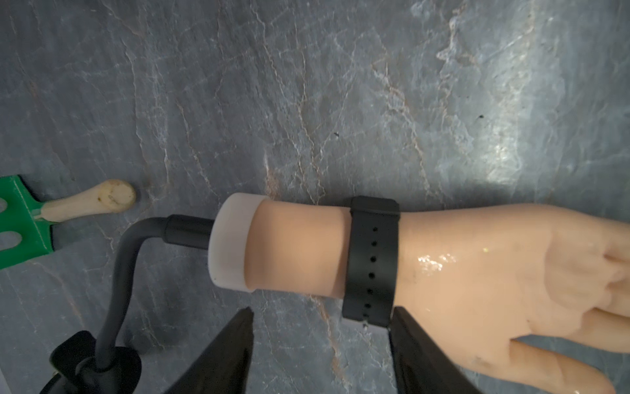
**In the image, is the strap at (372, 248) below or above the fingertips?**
Above.

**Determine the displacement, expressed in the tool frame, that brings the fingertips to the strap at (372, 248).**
Right by 2.5 centimetres, then up by 2.3 centimetres, then forward by 1.6 centimetres.

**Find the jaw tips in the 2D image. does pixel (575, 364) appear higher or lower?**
Lower.

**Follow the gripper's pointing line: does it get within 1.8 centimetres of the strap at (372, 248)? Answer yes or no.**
No.

